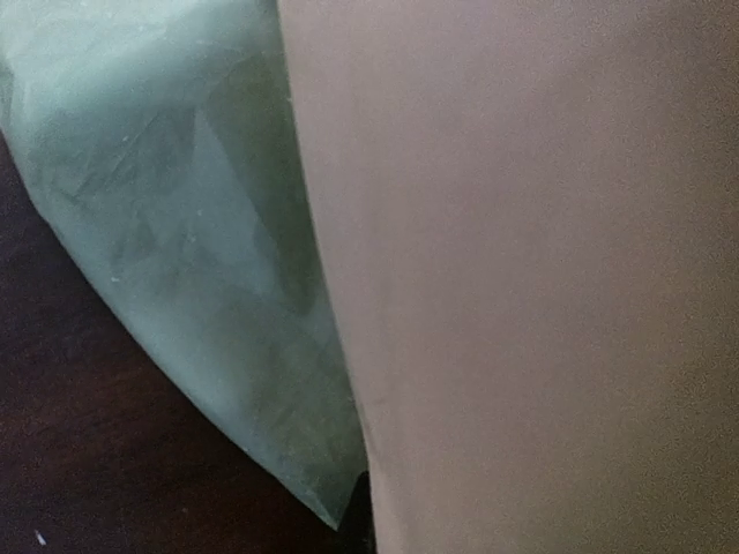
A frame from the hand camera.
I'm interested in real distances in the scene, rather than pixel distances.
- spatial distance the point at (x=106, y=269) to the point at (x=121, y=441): 5 cm
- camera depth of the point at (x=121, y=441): 8 cm
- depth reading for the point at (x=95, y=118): 9 cm
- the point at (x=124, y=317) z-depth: 9 cm
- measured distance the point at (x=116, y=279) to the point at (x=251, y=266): 4 cm
